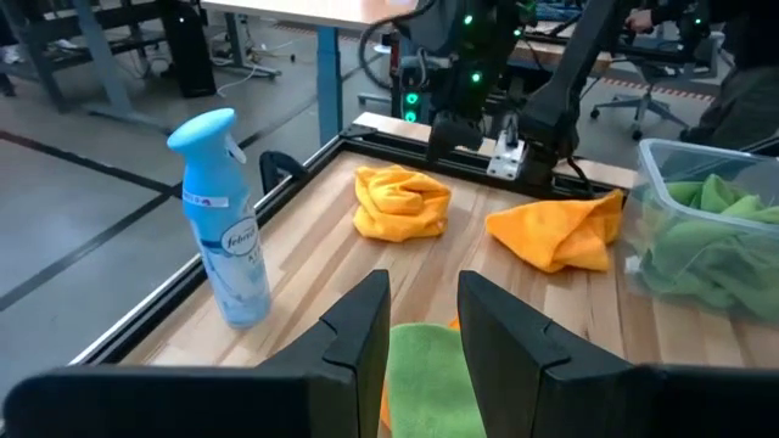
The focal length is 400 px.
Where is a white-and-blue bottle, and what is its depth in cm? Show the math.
Pixel: (217, 208)
Edges: (193, 228), (253, 214)
Size in the image = √((253 - 193)² + (228 - 214)²) = 62 px
Actual size ≈ 5.4 cm
Depth = focal length · actual size / size in the image = 400 · 5.4 / 62 = 34.8 cm
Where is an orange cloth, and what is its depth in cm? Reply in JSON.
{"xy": [558, 232], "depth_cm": 54.9}
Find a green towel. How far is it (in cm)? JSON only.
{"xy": [431, 399], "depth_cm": 34.2}
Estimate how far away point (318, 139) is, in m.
2.648
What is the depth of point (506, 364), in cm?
7.2
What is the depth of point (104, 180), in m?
2.160
